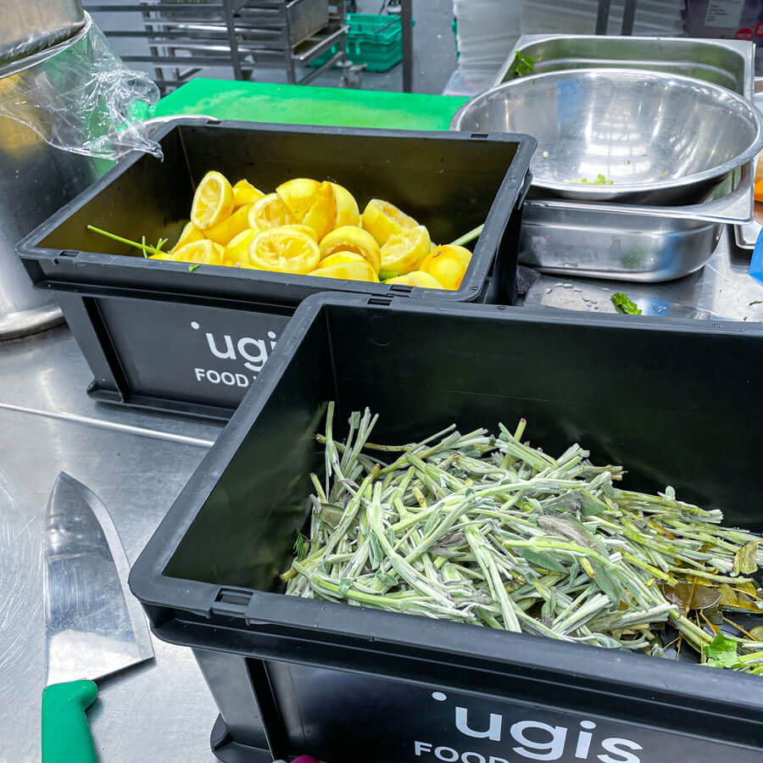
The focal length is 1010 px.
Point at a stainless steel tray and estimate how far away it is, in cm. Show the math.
Location: (636, 225)
Endpoints: (615, 279), (661, 37)
Apparent size = √((661 - 615)² + (279 - 37)²) = 246 px
Physical size ≈ 27.7 cm
Distance = focal length · physical size / apparent size = 1010 · 27.7 / 246 = 113.7 cm
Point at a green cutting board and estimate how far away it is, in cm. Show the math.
Location: (311, 106)
Endpoints: (164, 98), (453, 111)
Apparent size = √((453 - 164)² + (111 - 98)²) = 289 px
Physical size ≈ 44.7 cm
Distance = focal length · physical size / apparent size = 1010 · 44.7 / 289 = 156.2 cm
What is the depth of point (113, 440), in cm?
105.2
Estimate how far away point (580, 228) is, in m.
1.12
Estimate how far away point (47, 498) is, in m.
1.00
